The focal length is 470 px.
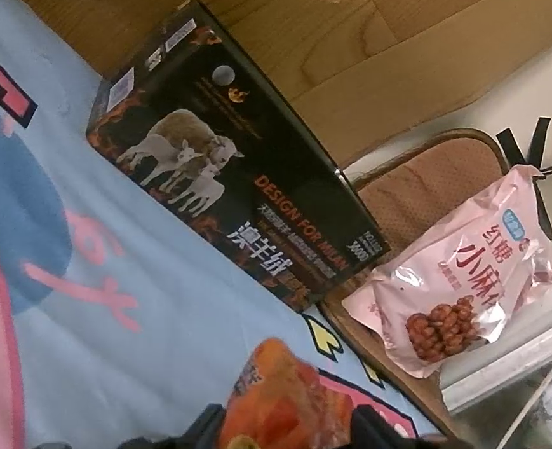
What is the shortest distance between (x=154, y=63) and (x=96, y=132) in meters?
0.04

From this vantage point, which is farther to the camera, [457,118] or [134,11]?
[457,118]

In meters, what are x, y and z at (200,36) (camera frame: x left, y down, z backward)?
(0.036, -0.090, -0.212)

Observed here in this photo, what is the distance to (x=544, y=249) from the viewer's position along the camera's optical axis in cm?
47.2

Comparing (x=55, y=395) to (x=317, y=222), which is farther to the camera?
(x=317, y=222)

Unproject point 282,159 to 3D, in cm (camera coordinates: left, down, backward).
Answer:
(-0.3, -3.5, -25.8)

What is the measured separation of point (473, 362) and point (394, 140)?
438mm

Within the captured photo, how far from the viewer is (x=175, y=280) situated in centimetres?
21.4

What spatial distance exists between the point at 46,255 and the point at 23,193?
2.8cm

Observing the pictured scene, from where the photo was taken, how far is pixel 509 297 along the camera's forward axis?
0.47 meters

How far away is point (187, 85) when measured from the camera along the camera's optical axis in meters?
0.22

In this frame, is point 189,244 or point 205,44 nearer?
point 205,44

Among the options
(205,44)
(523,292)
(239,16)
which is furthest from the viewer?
(523,292)

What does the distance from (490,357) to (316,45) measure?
0.56 metres

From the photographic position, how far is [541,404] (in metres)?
0.61

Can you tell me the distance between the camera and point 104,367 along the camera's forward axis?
5.52 inches

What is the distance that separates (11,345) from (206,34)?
16.1 centimetres

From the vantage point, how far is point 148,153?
0.23 meters

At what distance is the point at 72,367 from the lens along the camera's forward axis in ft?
0.42

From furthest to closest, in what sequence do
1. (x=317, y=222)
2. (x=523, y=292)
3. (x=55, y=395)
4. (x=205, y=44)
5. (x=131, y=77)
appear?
1. (x=523, y=292)
2. (x=317, y=222)
3. (x=131, y=77)
4. (x=205, y=44)
5. (x=55, y=395)

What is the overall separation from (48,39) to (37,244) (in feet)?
0.57

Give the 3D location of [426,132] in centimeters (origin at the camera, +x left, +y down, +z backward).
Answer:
(-14.2, -9.1, -43.4)

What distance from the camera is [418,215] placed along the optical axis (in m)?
0.48
